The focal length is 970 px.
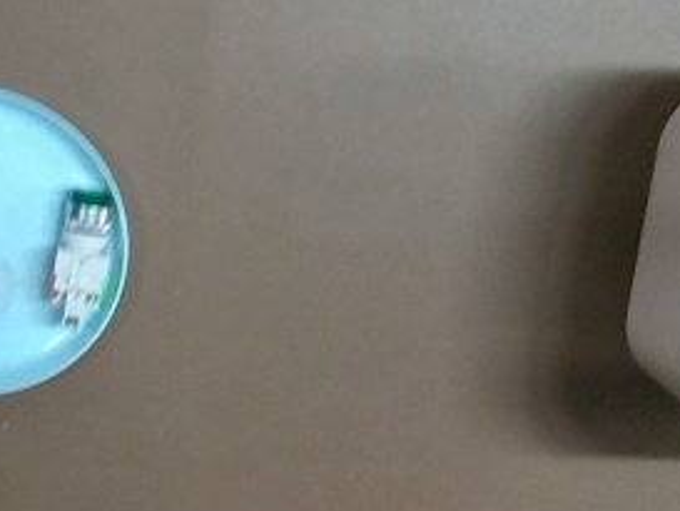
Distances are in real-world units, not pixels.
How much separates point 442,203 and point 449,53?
9.0 cm

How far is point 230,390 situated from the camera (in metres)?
0.615

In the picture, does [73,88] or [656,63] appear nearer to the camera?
[73,88]

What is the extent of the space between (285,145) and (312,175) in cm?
2.5

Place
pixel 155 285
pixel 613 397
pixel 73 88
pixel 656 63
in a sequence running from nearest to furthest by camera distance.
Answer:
pixel 73 88, pixel 155 285, pixel 656 63, pixel 613 397

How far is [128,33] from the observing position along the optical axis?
55.5 cm

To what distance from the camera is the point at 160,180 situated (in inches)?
22.72

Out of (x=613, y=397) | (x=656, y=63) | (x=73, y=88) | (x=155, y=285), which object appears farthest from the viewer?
(x=613, y=397)

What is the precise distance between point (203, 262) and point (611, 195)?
0.859 feet

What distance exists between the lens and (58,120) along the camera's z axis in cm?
54.5

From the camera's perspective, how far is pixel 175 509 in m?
0.625

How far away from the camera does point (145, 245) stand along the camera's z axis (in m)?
0.583

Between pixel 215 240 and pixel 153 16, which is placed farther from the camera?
pixel 215 240

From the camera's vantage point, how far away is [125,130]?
566 mm

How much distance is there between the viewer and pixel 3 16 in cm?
53.7

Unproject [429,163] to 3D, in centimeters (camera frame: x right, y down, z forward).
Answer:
(5.3, -5.6, 61.1)

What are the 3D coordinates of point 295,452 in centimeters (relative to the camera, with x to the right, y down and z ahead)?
(-3.0, 13.0, 63.4)

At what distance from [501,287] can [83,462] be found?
293 mm

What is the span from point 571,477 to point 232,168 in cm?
31.9

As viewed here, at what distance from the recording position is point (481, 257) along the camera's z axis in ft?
2.074

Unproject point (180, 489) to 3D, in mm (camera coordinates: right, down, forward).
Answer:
(-105, 155, 623)

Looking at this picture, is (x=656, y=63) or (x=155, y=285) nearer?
(x=155, y=285)

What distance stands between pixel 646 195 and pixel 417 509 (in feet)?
0.831
